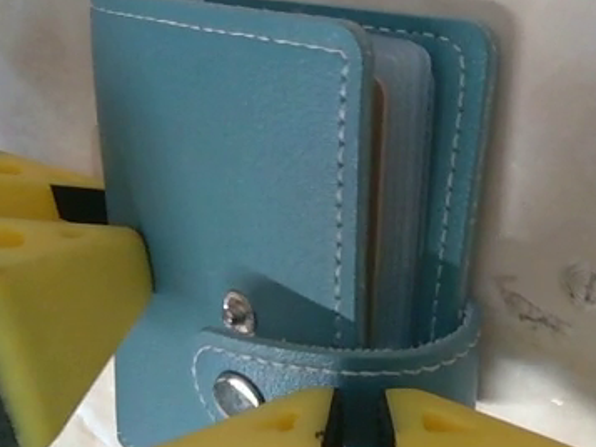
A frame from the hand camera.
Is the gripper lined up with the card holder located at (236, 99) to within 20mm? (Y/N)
N.
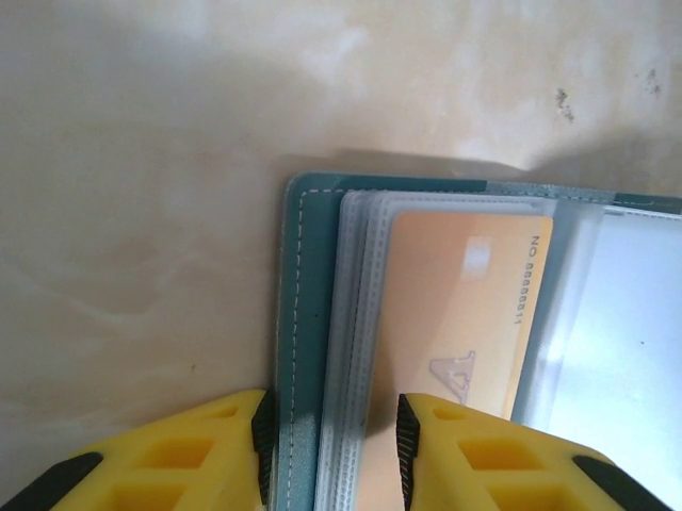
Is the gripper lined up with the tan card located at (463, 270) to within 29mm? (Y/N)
N.
